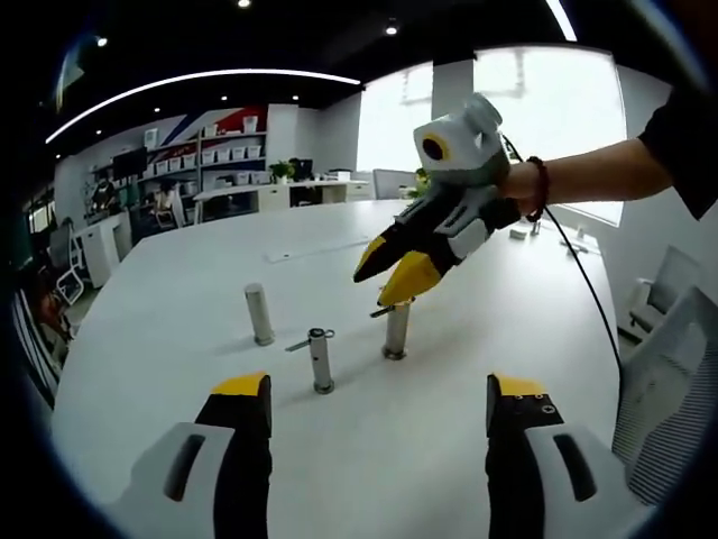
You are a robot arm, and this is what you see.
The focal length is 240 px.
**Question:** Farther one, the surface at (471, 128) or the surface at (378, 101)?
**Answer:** The surface at (378, 101)

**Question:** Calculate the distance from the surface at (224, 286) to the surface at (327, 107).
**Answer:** 5.96 metres

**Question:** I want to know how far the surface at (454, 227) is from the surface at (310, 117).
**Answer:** 6.10 metres

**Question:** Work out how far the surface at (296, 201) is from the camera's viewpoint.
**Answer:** 3.67 metres

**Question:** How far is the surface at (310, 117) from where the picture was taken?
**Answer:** 4.71 metres

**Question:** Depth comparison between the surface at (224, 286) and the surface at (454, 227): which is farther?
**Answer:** The surface at (224, 286)

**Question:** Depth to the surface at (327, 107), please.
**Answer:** 4.64 metres

